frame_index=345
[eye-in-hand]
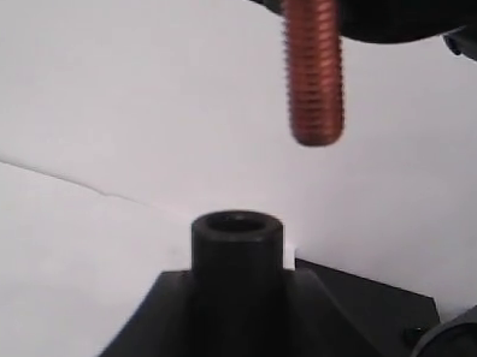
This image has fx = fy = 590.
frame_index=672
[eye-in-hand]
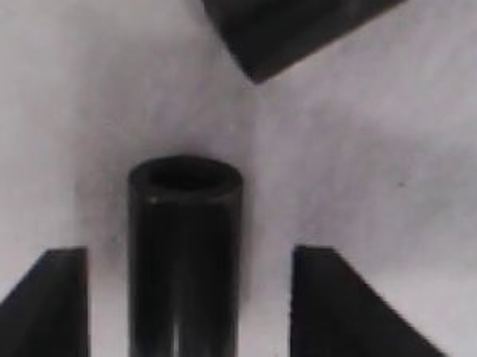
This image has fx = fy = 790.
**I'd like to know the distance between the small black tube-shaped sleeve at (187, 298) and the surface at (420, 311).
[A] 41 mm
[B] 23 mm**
[A] 41 mm

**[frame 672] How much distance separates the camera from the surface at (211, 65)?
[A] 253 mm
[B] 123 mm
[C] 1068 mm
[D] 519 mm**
[B] 123 mm

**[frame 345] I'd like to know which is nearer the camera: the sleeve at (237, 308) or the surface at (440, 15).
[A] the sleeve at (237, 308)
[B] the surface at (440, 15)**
[A] the sleeve at (237, 308)

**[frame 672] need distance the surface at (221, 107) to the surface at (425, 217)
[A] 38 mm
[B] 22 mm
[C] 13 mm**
[A] 38 mm

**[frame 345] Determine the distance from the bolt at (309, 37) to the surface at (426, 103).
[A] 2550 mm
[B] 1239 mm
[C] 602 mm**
[C] 602 mm

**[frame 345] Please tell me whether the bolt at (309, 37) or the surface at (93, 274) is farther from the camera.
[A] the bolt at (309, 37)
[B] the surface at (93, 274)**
[B] the surface at (93, 274)

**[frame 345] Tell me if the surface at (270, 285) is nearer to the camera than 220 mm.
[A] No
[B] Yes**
[B] Yes

